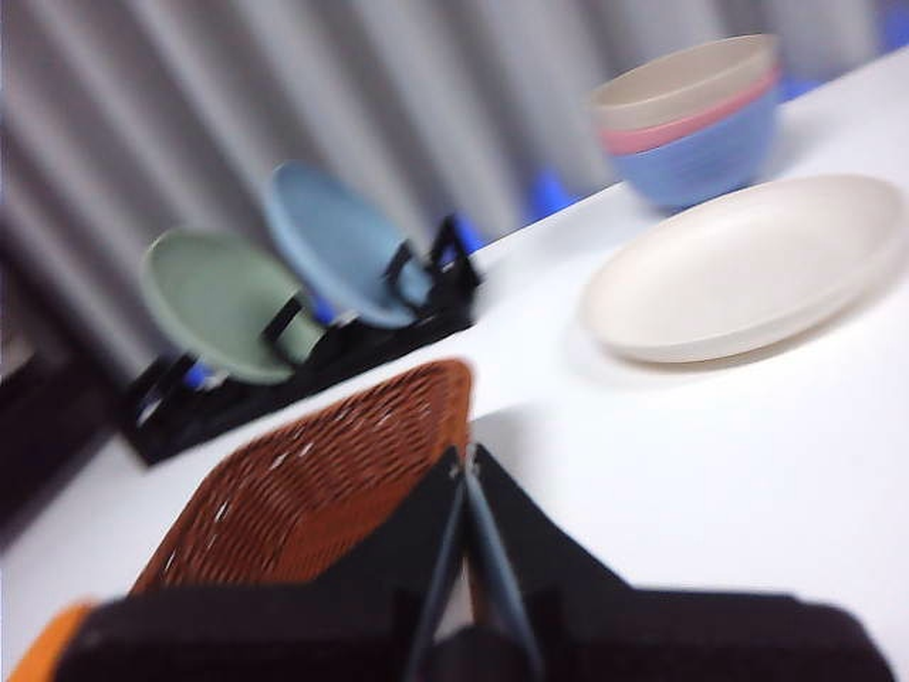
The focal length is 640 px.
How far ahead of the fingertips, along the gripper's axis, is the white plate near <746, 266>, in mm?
Estimated 318 mm.
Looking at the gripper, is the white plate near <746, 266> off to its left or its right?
Right!
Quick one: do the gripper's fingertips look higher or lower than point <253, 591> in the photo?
The gripper's fingertips are higher in the photo.
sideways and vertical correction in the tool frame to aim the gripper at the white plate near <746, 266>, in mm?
Move the gripper 189 mm right and 39 mm down.
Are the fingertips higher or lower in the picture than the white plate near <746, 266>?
The fingertips are lower in the picture.
